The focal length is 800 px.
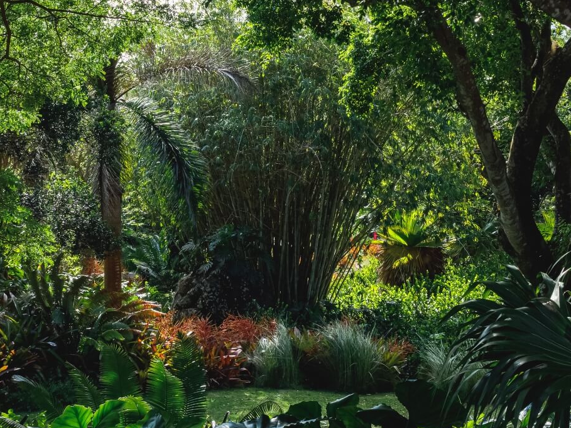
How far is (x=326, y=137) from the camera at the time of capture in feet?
45.6

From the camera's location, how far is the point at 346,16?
35.5 ft

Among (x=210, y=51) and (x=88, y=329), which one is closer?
(x=88, y=329)

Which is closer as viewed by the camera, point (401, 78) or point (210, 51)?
point (401, 78)

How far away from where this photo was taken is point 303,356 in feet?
37.3

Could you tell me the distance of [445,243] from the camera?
1999 centimetres

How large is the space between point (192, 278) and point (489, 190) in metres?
6.88

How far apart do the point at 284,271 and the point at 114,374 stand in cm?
1025

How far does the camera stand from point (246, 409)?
9302 mm

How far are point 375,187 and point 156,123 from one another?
4.04 m

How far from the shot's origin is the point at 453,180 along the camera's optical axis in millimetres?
14112

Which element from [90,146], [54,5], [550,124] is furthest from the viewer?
[90,146]

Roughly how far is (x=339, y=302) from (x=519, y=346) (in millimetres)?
11772

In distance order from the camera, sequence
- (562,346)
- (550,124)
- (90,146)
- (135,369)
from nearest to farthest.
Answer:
(562,346) → (135,369) → (550,124) → (90,146)

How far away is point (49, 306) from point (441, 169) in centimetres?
771

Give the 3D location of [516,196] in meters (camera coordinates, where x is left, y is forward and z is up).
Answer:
(-2.38, 8.86, 0.19)

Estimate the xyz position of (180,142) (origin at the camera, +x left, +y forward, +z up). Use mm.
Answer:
(1722, 13012, 1172)

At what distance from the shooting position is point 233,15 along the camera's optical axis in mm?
14700

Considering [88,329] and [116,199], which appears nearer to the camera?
[88,329]

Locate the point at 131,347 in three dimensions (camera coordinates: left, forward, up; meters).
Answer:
(1.97, 10.09, -1.72)

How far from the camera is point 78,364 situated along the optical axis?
979 centimetres

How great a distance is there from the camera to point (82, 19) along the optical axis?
878cm

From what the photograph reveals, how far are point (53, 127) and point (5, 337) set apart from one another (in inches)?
142
